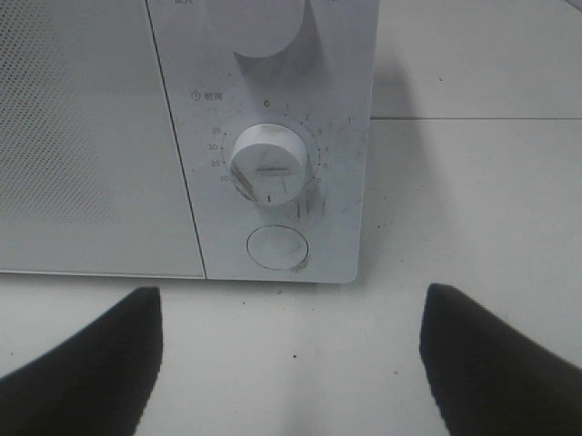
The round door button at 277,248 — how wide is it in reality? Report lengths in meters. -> 0.035 m
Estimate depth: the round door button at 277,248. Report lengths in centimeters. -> 26.2 cm
